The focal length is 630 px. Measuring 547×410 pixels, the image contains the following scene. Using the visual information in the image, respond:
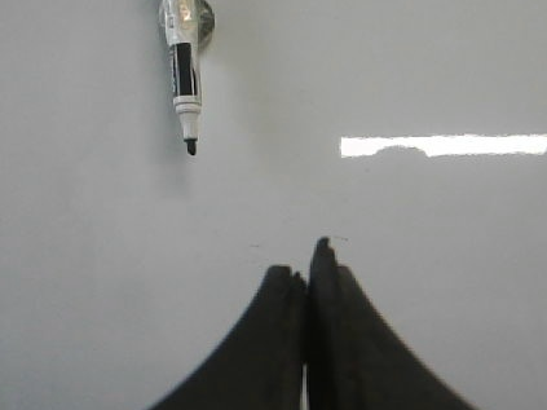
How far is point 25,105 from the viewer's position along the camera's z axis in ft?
1.198

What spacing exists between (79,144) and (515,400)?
28.2cm

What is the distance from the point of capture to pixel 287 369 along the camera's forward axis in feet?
0.285

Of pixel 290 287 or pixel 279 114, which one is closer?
pixel 290 287

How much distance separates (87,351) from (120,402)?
3.4 centimetres

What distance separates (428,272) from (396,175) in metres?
0.058

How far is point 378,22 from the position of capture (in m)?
0.357

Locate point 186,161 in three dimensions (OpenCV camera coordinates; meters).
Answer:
(-0.049, -0.025, 0.362)

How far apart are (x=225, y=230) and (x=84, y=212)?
7.9 centimetres

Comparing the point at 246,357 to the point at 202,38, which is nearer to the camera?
the point at 246,357

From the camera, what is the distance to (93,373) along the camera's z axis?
36.7 centimetres

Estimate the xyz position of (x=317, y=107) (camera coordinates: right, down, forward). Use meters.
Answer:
(0.025, -0.055, 0.359)

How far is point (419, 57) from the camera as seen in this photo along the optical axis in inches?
14.03

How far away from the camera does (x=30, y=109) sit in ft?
1.197

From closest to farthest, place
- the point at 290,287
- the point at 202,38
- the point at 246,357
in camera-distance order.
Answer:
the point at 246,357 < the point at 290,287 < the point at 202,38

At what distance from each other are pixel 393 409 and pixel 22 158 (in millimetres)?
334

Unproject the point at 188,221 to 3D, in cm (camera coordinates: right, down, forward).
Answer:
(-4.8, 0.9, 36.2)

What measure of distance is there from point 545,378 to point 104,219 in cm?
26.2

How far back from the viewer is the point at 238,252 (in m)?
0.362

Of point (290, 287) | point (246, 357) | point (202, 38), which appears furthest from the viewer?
point (202, 38)

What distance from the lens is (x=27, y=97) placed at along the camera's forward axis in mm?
365

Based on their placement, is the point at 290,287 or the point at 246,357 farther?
the point at 290,287

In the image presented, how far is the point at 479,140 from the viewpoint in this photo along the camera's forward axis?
0.355 metres
